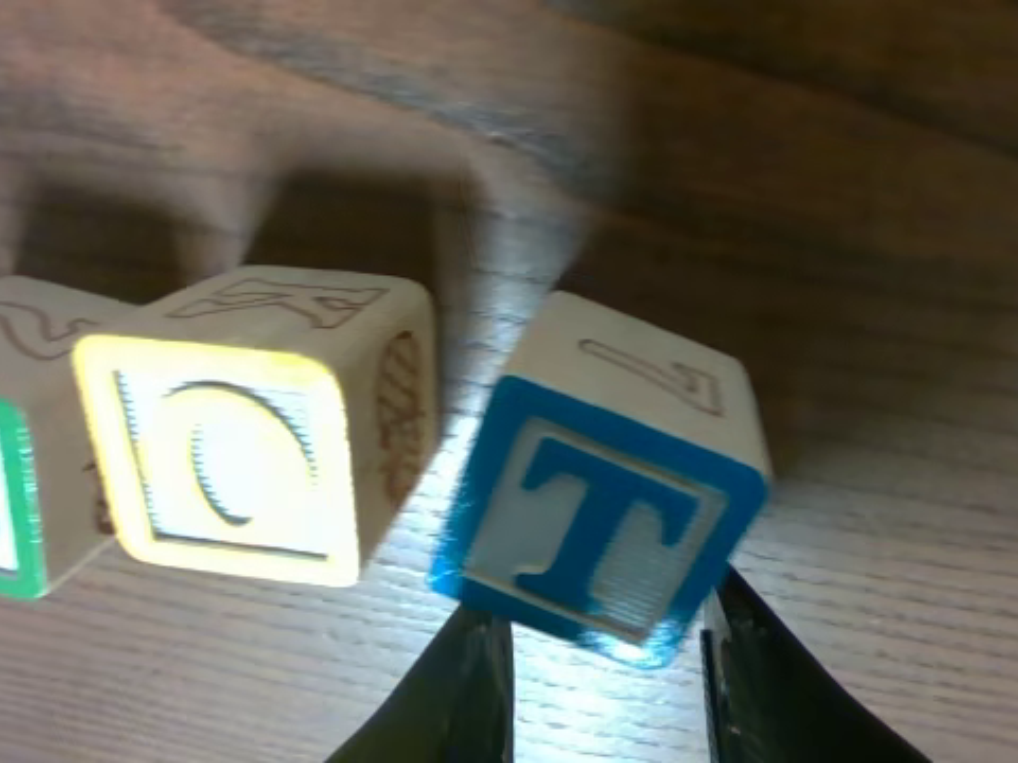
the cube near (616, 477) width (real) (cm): 2.9
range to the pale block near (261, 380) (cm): 7.1
